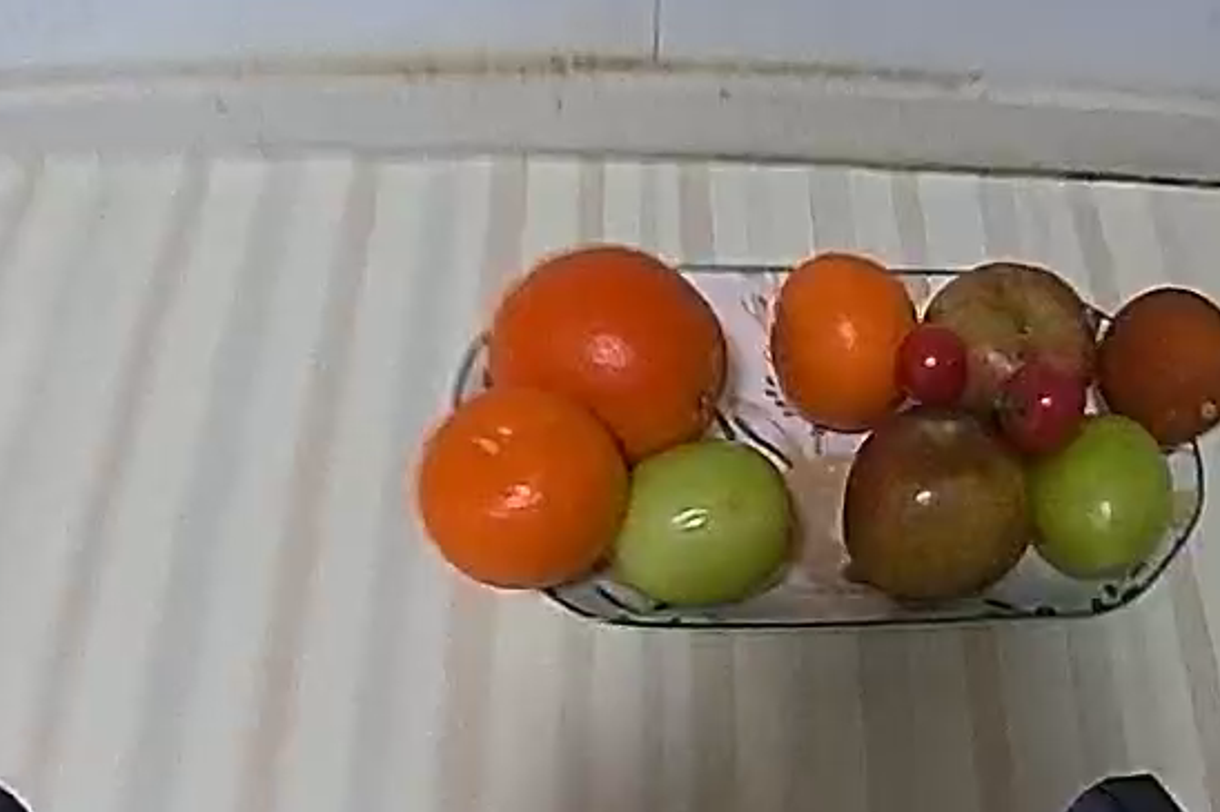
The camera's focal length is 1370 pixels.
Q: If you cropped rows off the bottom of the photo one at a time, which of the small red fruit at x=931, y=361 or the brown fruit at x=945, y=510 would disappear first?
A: the brown fruit
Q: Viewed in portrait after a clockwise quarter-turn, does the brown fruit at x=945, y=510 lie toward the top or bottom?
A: bottom
